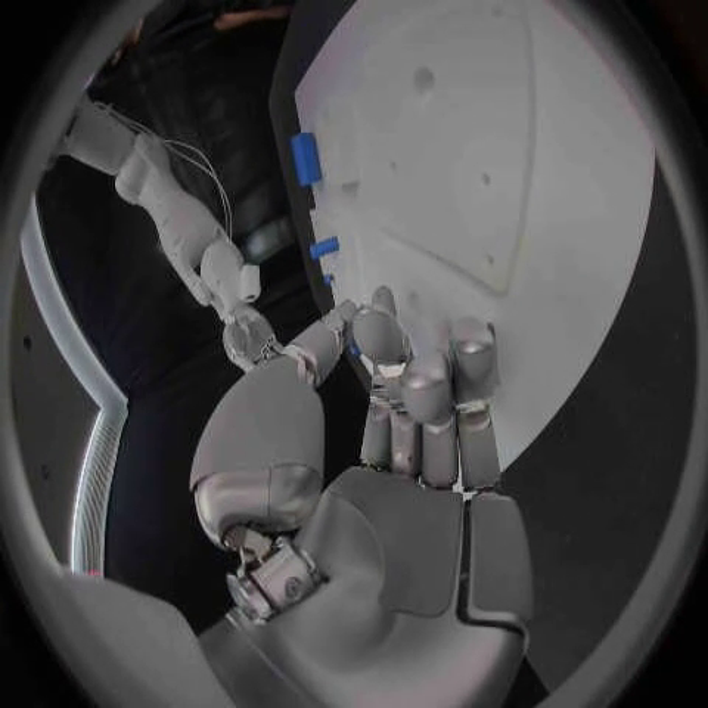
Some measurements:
**What's the range from the camera to pixel (391,233) in centimeters?**
14.7 cm

**What's the range from the camera to pixel (412,241) in centimeters?**
12.6 cm

**What's the range from the camera to pixel (505,285) in centimeters?**
7.6 cm

**What's the range from the camera to pixel (438,304) in centimeters?**
12.4 cm

**What's the range from the camera to pixel (431,241) in centimeters?**
10.9 cm

**What's the range from the camera to pixel (382,217) in centimeters?**
14.8 cm

**Let me check the distance from pixel (412,241) to pixel (382,217). Report lengths in centimeters.**
3.9 cm

